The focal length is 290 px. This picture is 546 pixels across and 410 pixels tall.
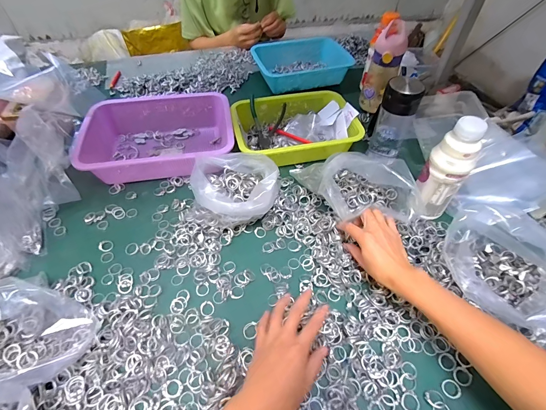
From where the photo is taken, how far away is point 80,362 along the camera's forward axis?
1.231 feet

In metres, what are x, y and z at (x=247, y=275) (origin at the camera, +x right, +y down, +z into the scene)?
(-0.042, 0.115, 0.474)

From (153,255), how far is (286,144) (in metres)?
0.372

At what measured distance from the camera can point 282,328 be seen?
35.5cm

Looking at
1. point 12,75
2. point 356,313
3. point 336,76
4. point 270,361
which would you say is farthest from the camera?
point 336,76

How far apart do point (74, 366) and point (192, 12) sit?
1.070m

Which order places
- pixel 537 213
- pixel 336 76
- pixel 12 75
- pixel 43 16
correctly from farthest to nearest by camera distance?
1. pixel 43 16
2. pixel 336 76
3. pixel 12 75
4. pixel 537 213

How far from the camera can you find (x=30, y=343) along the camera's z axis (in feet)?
1.174

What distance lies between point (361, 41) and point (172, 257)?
901 millimetres

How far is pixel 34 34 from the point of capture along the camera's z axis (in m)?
1.484

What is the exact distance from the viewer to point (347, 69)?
840 mm

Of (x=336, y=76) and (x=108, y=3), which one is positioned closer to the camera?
(x=336, y=76)

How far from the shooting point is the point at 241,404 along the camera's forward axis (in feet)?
0.971

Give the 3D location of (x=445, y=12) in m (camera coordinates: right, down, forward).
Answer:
(1.234, -1.374, 2.093)

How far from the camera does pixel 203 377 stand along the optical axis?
378 mm

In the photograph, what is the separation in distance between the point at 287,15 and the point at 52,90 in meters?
0.895

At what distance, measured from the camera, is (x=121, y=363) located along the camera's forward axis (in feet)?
1.265

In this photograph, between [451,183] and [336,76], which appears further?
[336,76]

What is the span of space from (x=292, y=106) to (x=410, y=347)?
0.619m

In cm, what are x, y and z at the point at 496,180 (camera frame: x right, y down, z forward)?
(44.3, -4.9, 58.2)

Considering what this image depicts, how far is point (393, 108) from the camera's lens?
0.534 meters
